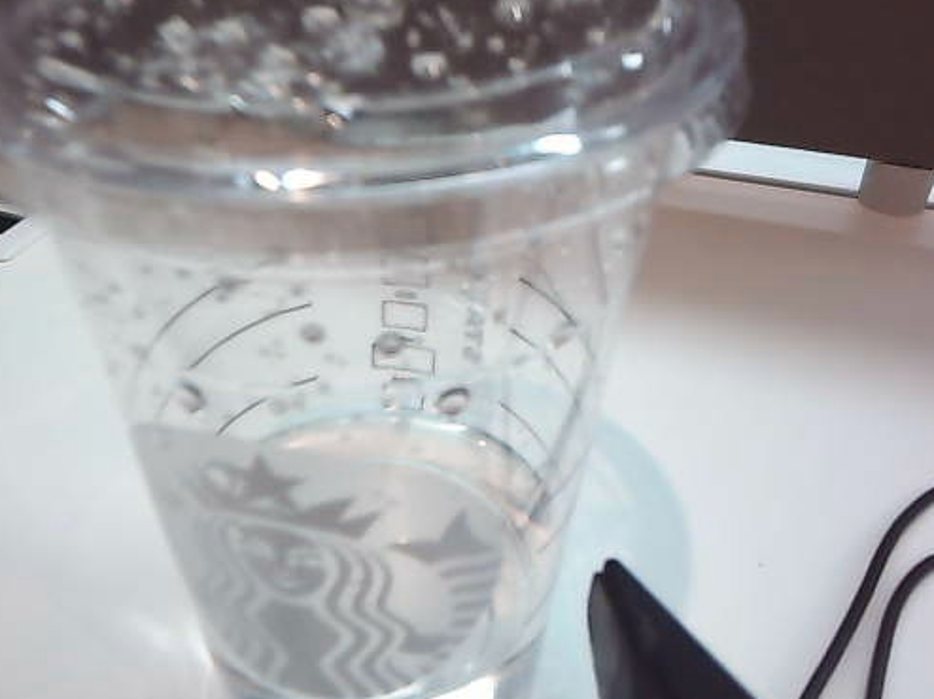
How far off is the cup located at [407, 310] from the hand's fingertips? No need to be exact.
Answer:
approx. 20 cm
